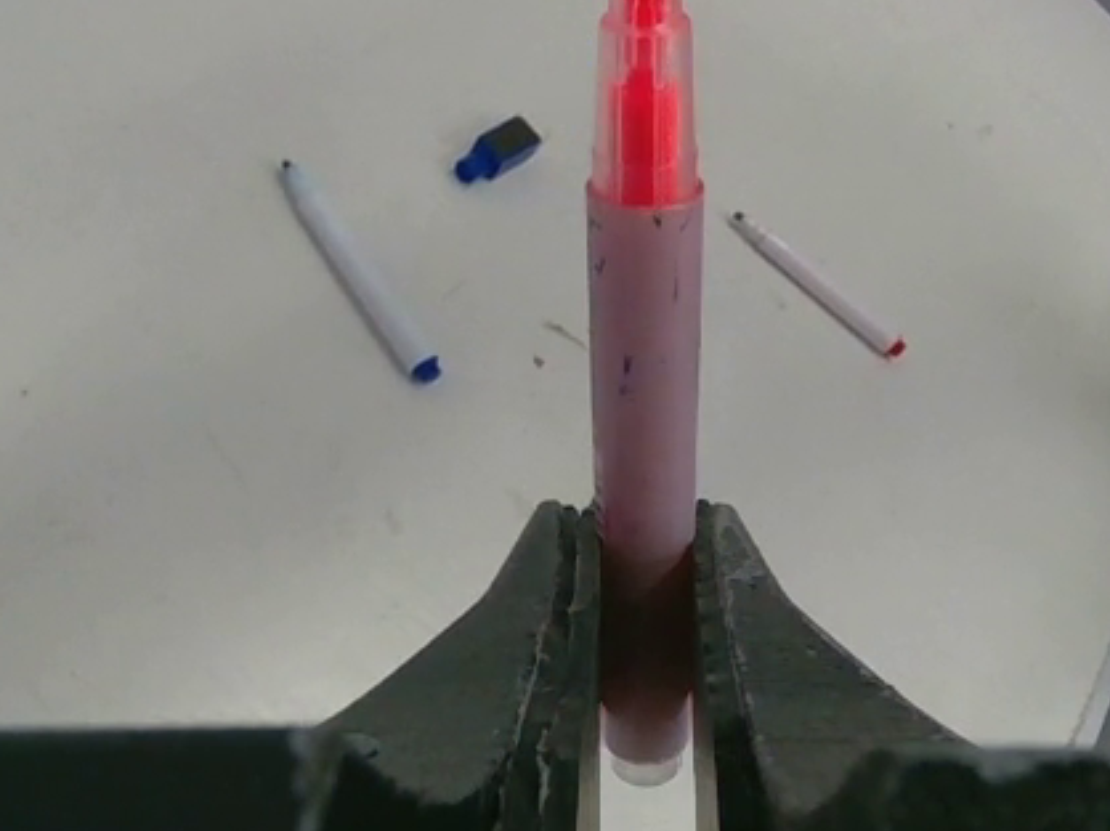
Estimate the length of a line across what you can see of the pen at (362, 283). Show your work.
True span ~ 8.6 cm
Opposite edges: (281, 166), (431, 382)
Apparent span = sqrt((431 - 281)**2 + (382 - 166)**2) = 263 px
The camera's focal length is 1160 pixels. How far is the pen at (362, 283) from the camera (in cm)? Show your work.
Depth = focal length * true span / apparent span = 1160 * 8.6 / 263 = 37.9 cm
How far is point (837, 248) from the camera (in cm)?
48.5
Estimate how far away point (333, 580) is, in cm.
31.7
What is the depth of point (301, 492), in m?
0.324
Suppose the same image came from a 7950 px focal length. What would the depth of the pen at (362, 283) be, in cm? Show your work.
Depth = focal length * true span / apparent span = 7950 * 8.6 / 263 = 260.0 cm
